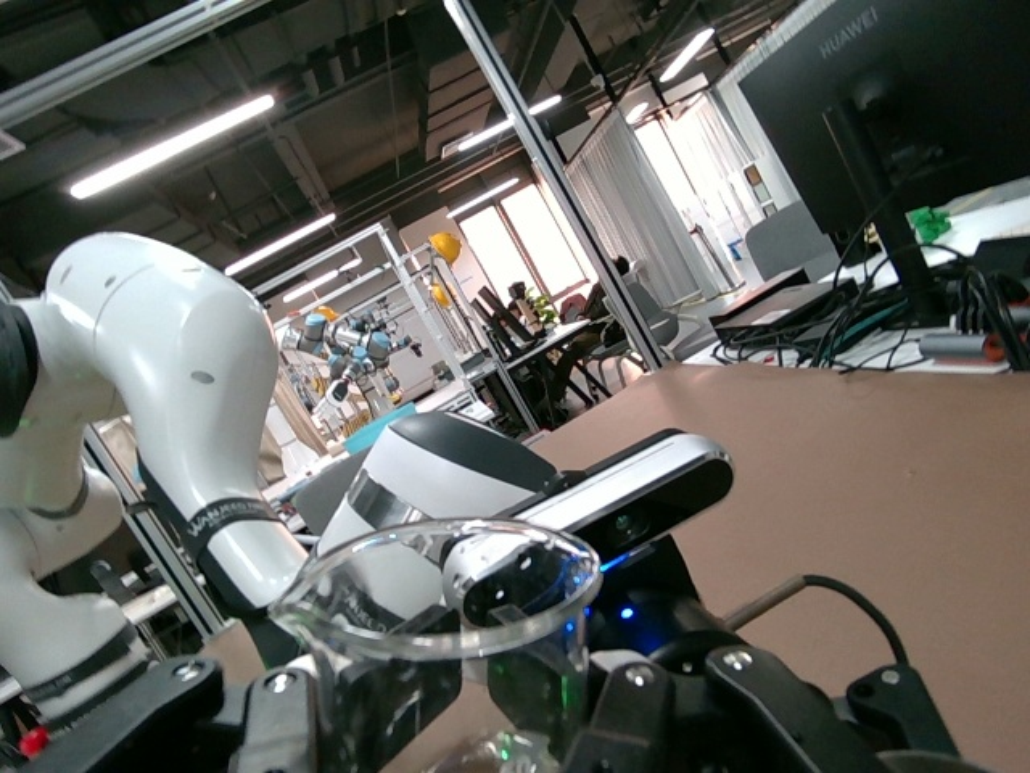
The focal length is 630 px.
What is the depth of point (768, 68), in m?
1.01
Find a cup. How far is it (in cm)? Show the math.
Position in the image: (427, 656)
Edges: (306, 646), (585, 646)
Apparent size = 585 - 306 = 279 px
True size: about 4.8 cm
Distance = focal length * true size / apparent size = 630 * 4.8 / 279 = 10.8 cm
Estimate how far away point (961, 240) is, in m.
1.14
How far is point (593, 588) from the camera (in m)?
0.11
